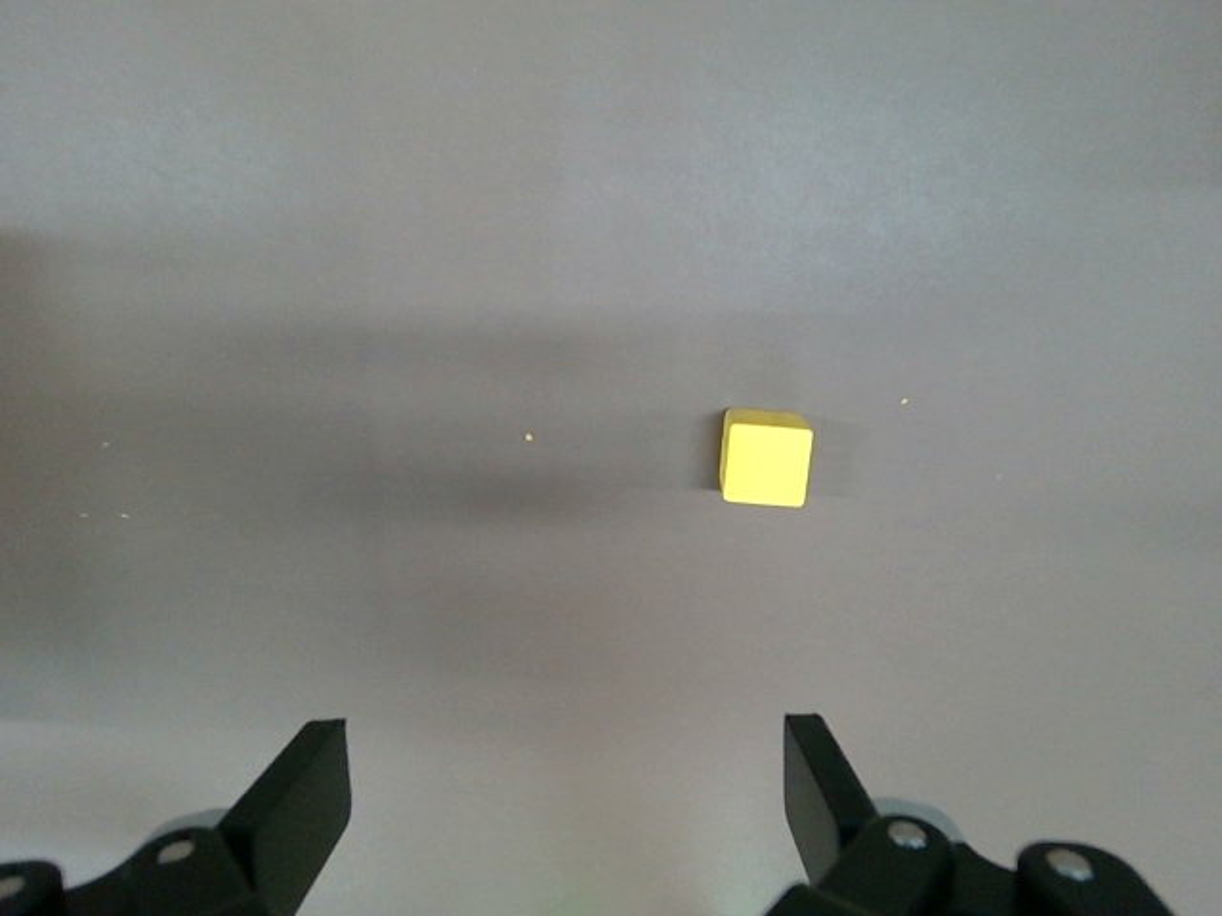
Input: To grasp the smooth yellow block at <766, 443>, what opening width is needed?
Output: 0.052 m
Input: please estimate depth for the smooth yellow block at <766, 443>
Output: 0.443 m
